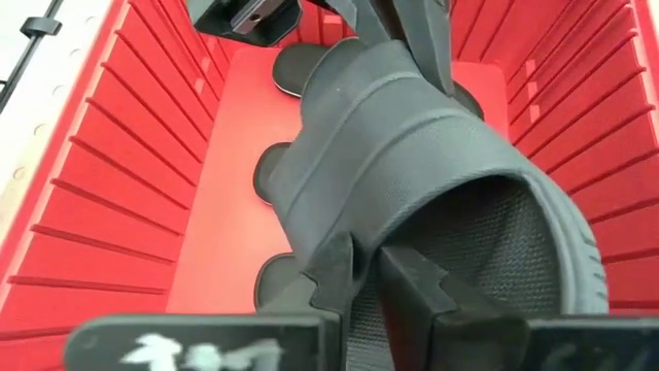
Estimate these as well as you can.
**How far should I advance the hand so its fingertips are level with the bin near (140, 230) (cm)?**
roughly 18.7 cm

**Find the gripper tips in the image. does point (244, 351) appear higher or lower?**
lower

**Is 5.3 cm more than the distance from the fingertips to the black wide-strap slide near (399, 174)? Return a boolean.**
true

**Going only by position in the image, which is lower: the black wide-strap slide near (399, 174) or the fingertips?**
the fingertips

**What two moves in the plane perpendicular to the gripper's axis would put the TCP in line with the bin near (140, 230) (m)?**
left: 0.194 m, down: 0.094 m

